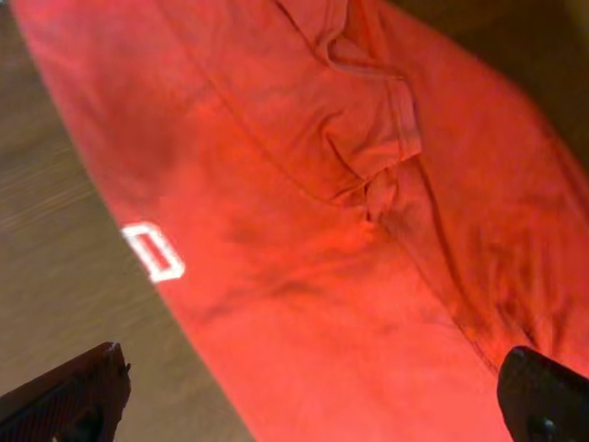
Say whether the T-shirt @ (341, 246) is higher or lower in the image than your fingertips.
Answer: higher
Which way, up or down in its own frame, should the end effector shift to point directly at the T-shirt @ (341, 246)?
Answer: down
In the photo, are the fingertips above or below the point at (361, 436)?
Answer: above
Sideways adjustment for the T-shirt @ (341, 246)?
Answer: 18 mm right
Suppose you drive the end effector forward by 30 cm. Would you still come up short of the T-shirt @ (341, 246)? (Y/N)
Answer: N
